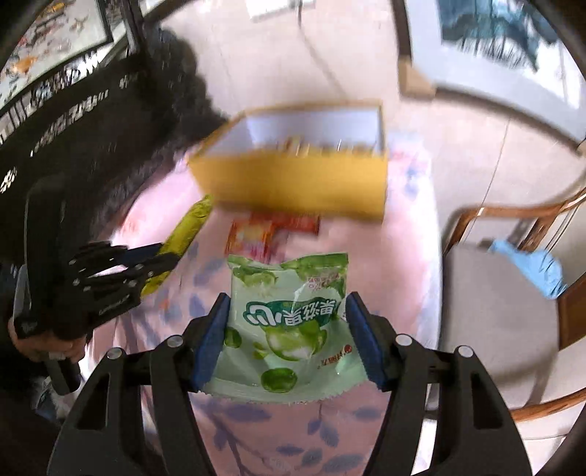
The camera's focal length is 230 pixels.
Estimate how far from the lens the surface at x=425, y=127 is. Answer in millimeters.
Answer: Around 455 mm.
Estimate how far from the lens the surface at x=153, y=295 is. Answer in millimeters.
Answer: Around 323 mm.
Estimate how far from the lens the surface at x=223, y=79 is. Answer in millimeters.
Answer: Around 531 mm.
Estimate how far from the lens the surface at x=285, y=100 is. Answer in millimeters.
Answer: Around 544 mm.
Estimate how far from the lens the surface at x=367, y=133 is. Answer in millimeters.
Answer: Around 418 mm.
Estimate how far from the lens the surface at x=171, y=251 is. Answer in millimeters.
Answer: Around 200 mm.
